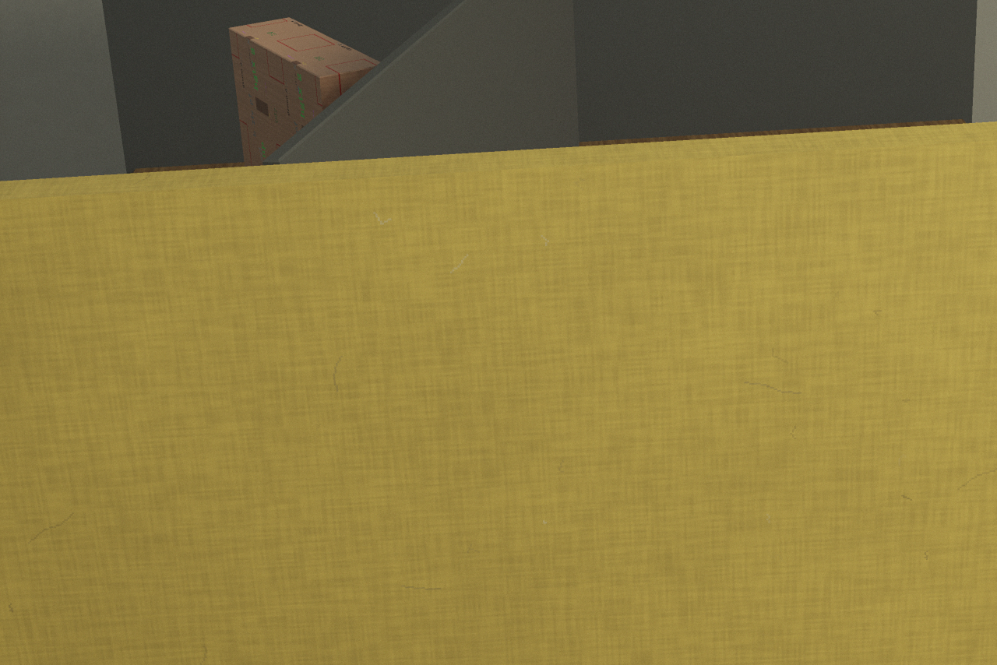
Tell me the distance between the camera and point [429, 40].
A: 1.01 meters
B: 0.54 meters
C: 0.29 meters
A

the depth at point [309, 115]?
A: 0.82 meters
B: 0.25 meters
C: 0.45 meters
D: 1.50 meters
D

How far away from the viewer does point [809, 73] sit?
A: 1.54 meters
B: 2.31 meters
B

distance camera point [12, 110]
A: 2.41 meters
B: 5.16 meters
C: 0.53 meters
D: 1.13 meters
B

checking depth order, point [417, 26] or point [269, 25] nearer the camera?
A: point [417, 26]
B: point [269, 25]
B

